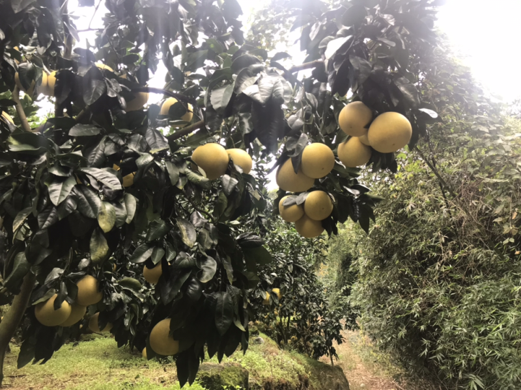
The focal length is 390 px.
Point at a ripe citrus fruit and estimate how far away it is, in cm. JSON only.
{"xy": [389, 132], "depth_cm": 129.3}
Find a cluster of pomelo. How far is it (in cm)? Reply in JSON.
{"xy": [302, 183], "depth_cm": 150.2}
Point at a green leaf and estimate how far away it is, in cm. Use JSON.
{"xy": [103, 177], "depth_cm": 116.1}
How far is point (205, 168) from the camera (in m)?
1.45
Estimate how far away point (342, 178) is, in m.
1.73
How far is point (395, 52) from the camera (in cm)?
133.7
